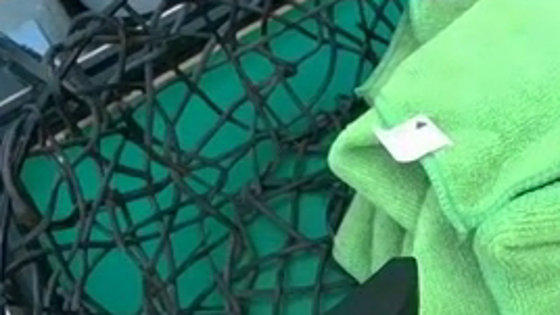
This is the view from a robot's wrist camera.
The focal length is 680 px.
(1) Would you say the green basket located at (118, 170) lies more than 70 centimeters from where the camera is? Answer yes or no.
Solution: no
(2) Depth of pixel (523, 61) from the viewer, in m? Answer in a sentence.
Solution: The distance between the lens and pixel (523, 61) is 0.242 meters.
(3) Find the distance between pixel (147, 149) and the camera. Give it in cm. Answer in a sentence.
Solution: Pixel (147, 149) has a depth from the camera of 35.3 centimeters.
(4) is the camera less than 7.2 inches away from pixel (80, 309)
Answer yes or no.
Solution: no
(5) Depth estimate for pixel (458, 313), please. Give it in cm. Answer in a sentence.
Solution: The estimated depth of pixel (458, 313) from the camera is 21.2 centimeters.
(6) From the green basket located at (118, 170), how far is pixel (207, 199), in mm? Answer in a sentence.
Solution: In the real scene, the green basket located at (118, 170) and pixel (207, 199) are separated by 47 millimeters, point to point.
